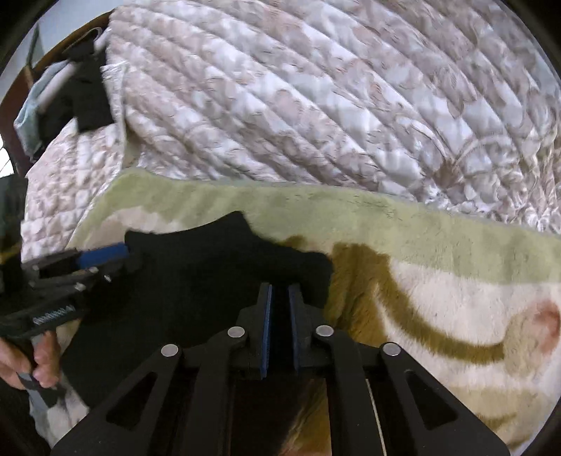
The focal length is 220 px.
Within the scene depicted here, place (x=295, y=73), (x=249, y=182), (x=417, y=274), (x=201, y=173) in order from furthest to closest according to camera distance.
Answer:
(x=201, y=173) → (x=249, y=182) → (x=295, y=73) → (x=417, y=274)

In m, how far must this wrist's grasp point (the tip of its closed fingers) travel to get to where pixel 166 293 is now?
0.078

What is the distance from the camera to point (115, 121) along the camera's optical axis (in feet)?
0.750

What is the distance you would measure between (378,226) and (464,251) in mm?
72

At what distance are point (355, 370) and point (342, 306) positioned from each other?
0.054 m

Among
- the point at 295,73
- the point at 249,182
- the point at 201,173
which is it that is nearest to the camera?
the point at 295,73

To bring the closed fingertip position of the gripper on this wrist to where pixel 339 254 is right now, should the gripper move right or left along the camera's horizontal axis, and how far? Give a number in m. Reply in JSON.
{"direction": "right", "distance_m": 0.034}

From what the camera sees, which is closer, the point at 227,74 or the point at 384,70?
the point at 384,70

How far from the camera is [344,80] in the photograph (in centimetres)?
13.5

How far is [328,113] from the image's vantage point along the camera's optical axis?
6.12 inches

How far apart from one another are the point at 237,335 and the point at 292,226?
0.091 m

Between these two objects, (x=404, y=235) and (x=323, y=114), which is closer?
(x=404, y=235)

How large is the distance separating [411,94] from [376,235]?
11.7cm

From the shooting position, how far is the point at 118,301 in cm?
13.2

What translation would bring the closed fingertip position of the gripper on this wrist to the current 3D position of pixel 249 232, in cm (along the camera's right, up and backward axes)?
(-2.2, 3.8, -1.8)

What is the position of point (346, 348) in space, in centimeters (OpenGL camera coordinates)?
(2.3, -3.8, -6.4)

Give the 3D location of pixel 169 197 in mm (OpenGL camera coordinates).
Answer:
(-129, 45, -227)

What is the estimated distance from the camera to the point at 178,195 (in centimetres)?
22.6

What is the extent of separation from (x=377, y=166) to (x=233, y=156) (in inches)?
5.70

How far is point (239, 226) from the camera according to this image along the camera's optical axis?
6.02 inches

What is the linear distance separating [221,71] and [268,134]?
8.4cm

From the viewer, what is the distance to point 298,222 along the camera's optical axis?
148 mm

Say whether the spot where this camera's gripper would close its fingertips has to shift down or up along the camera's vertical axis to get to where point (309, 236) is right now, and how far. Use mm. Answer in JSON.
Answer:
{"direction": "up", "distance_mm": 36}

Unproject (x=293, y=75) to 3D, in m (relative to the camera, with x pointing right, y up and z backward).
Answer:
(0.012, 0.135, -0.147)

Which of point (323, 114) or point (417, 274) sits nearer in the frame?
point (417, 274)

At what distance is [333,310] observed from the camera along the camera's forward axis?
0.349 feet

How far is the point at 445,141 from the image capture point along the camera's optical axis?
12.2cm
